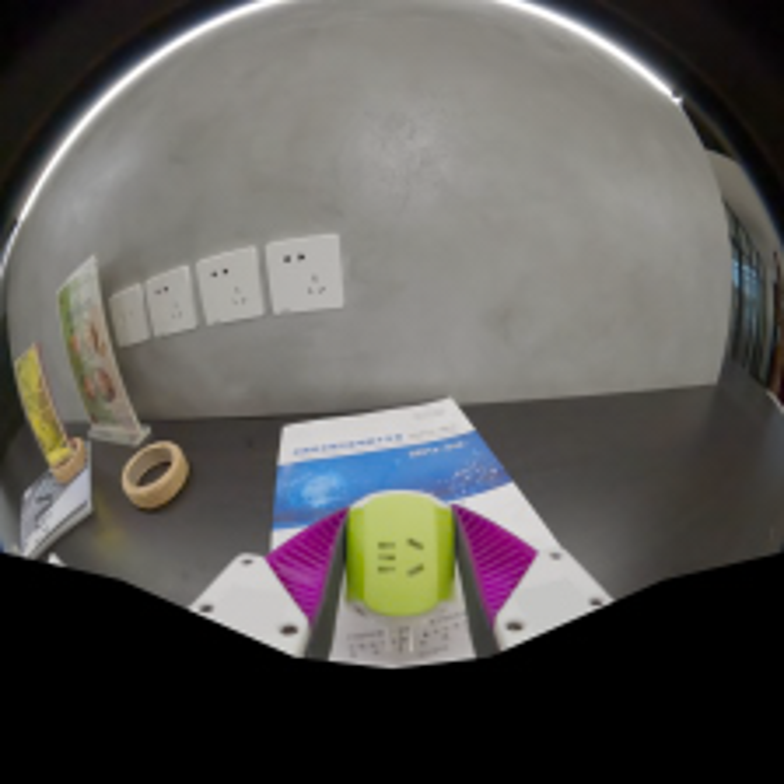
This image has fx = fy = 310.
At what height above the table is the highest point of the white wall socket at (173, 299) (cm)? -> 22.4
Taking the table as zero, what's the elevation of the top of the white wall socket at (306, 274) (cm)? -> 22.1
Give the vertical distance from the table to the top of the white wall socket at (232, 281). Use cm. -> 22.2
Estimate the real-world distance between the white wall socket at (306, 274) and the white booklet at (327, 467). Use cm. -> 21.3
